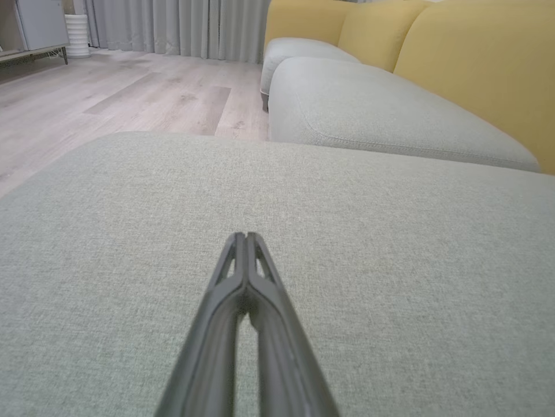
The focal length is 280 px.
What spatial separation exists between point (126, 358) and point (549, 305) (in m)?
0.282

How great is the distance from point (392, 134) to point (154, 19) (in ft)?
11.182

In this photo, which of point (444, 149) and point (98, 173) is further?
point (444, 149)

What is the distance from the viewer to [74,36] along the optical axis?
2.351 metres

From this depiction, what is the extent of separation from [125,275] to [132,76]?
244.1 centimetres

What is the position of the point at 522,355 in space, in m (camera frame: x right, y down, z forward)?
(0.148, 0.089, 0.176)

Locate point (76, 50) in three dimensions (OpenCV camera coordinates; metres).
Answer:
(-1.846, -1.465, 2.418)

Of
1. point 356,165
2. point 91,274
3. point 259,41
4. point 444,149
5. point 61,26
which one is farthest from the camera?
point 259,41

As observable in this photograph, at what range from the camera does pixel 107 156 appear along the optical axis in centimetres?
32.1

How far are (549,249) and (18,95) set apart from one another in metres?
2.257

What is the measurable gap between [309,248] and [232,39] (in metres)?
3.545

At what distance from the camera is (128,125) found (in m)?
1.313

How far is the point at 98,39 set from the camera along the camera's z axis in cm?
298.2

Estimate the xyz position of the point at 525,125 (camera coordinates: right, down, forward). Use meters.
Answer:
(0.624, -0.208, 0.767)

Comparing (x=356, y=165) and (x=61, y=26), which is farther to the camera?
(x=61, y=26)

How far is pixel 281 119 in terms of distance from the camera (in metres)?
0.884

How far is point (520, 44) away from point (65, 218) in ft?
3.663

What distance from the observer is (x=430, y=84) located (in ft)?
3.908

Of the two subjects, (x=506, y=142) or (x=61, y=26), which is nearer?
(x=506, y=142)

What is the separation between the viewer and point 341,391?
14.4 centimetres

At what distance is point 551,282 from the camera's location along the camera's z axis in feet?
0.754

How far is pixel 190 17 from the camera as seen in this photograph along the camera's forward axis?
300.0 centimetres

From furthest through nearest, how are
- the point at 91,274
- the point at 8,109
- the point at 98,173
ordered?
the point at 8,109 > the point at 98,173 > the point at 91,274
